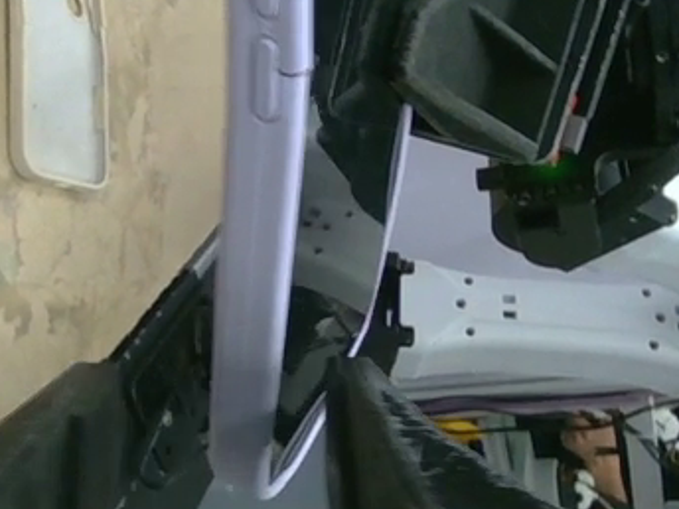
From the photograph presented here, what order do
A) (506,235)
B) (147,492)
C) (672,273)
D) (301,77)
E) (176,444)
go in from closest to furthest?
1. (301,77)
2. (506,235)
3. (672,273)
4. (147,492)
5. (176,444)

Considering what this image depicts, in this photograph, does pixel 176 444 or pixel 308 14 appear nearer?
pixel 308 14

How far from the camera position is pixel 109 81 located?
53.6cm

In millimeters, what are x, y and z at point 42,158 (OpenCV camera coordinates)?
(-165, -53, 457)

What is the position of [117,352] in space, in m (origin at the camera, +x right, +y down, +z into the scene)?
(-0.136, 0.059, 0.509)

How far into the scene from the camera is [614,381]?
53.1cm

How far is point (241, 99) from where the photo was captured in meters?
0.119

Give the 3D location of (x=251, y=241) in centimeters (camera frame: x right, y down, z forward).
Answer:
(-1.4, -0.2, 13.2)

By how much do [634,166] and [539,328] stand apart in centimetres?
19.5

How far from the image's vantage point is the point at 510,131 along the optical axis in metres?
0.211

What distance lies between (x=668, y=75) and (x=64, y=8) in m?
0.351

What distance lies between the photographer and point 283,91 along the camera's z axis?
0.118 meters

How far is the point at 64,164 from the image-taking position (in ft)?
1.561

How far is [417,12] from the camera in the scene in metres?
0.159

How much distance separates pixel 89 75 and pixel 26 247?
0.426 ft

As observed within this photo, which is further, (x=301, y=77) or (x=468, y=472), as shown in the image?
(x=301, y=77)

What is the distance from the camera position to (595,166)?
33.3 cm

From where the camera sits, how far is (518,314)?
0.524 metres

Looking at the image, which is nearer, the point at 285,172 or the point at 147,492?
the point at 285,172

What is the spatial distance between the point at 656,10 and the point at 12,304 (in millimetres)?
325

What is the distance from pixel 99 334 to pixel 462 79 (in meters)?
0.354

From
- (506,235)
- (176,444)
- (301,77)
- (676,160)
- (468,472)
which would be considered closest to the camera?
(468,472)

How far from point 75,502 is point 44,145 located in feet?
1.302
